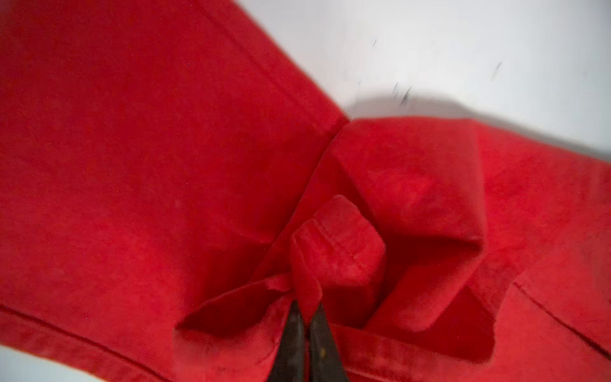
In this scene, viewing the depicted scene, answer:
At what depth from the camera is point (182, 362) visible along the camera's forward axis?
0.109 meters

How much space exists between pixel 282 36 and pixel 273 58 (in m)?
0.013

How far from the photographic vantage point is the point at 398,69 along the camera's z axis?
143 millimetres

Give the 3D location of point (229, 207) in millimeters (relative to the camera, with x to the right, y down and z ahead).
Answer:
(-42, 11, 121)

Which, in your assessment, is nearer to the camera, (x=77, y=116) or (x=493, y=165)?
(x=77, y=116)

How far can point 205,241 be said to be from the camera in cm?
11.9

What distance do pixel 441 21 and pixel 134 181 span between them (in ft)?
0.694

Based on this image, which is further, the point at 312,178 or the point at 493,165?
the point at 493,165

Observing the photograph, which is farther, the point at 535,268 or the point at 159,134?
the point at 535,268

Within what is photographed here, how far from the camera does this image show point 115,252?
10.6 centimetres

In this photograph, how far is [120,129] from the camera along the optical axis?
0.102 metres

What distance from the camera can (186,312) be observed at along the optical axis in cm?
12.0

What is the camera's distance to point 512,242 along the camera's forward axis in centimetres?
17.1

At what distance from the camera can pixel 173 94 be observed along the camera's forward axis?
10.7 centimetres

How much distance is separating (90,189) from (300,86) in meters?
0.115

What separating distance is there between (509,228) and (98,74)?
0.916ft

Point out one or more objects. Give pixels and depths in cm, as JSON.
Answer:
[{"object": "trousers", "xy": [132, 166], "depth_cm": 10.5}]

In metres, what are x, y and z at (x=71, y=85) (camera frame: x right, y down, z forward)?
(-0.103, -0.041, 0.094)
